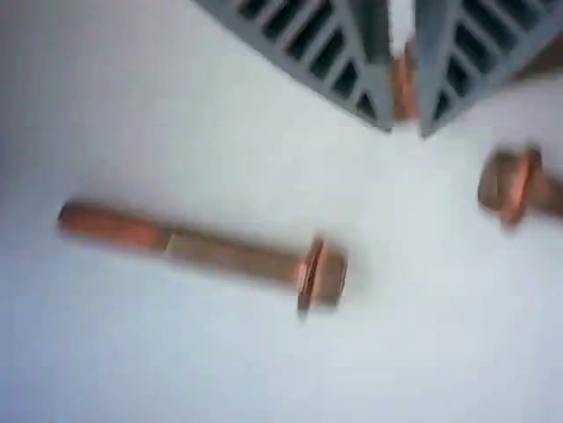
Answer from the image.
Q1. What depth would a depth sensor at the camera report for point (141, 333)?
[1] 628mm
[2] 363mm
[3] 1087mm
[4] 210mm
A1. 4

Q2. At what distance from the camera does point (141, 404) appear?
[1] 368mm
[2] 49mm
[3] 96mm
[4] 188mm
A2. 4

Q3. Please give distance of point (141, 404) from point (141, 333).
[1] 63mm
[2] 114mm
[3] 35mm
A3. 3

